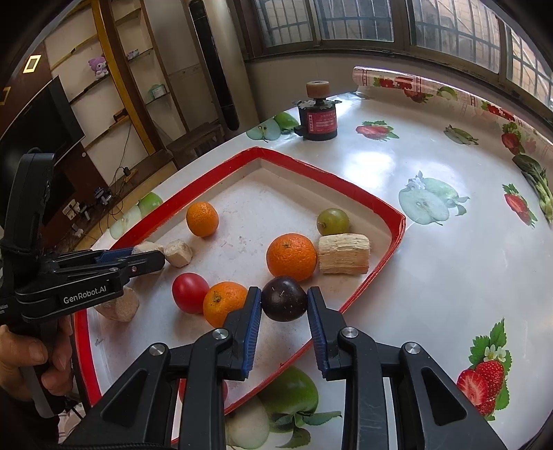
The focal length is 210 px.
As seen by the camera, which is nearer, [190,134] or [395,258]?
[395,258]

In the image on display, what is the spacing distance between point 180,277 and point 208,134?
144.3 centimetres

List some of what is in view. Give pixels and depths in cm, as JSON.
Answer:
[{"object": "red tomato", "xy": [189, 293], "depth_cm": 13.8}, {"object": "dark purple round fruit", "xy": [284, 303], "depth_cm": 10.6}, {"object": "red label", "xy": [319, 119], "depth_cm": 27.3}, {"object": "green round fruit", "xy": [333, 222], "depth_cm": 16.3}]

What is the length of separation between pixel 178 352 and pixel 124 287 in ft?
0.427

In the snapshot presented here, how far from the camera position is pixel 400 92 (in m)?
0.352

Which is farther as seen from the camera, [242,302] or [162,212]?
[162,212]

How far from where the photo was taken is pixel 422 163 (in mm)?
228

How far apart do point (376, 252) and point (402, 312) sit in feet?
0.176

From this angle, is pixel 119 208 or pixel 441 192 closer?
pixel 441 192

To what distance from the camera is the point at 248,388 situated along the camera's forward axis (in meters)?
0.113

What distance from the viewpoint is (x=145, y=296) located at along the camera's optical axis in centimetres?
17.2

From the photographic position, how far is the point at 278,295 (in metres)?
0.108

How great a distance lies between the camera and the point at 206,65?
123.4 centimetres

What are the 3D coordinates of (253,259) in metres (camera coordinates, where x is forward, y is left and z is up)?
(0.179, 0.024, -0.018)

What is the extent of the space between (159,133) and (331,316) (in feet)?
6.863

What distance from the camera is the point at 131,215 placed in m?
0.241

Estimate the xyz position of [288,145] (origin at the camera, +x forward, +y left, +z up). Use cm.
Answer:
(30.4, -1.0, 14.2)

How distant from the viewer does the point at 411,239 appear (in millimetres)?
165
